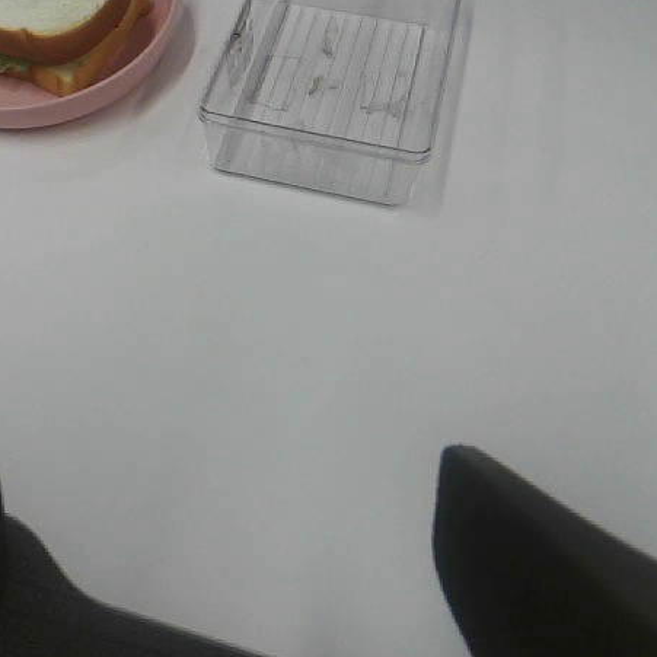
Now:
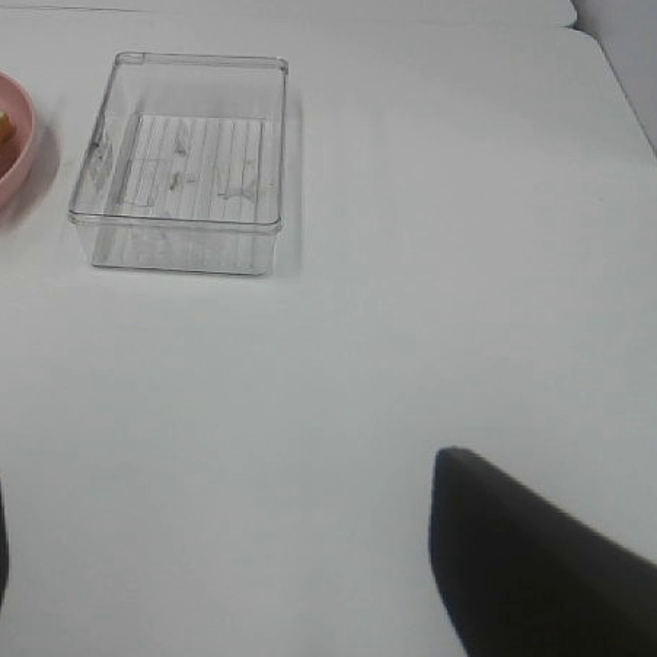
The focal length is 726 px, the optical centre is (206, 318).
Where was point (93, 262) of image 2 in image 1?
[216, 166]
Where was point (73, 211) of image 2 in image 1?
[203, 109]
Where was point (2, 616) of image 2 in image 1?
[82, 513]
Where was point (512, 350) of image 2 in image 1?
out of view
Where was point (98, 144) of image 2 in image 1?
[239, 35]
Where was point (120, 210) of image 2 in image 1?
[251, 112]
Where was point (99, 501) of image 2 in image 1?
[189, 419]
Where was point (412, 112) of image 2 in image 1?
[602, 38]
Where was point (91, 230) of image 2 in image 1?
[218, 131]
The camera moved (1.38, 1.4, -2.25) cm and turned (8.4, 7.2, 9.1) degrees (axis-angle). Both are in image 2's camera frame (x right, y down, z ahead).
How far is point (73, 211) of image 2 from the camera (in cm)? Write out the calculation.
Same point in image 1: (203, 109)
Lens distortion: small
Corrected for the turn = (203, 109) rotated by (-8.4, -7.2, -9.1) degrees = (89, 229)
Shift in y = 229 − 211 = 18 px
Pixels from centre = 229 − 318 = -89 px
Depth = (focal length × move down − pixels from centre × move ahead) ÷ shift = (726 × 1.4 − (-89) × (-2.25)) ÷ 18 = (1016.4 − 200.25) ÷ 18 = 816.15 ÷ 18 = 45.3 cm
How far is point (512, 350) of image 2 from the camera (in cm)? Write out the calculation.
Same point in image 1: out of view, so can't triangulate
Estimated depth ≈ 43.4 cm
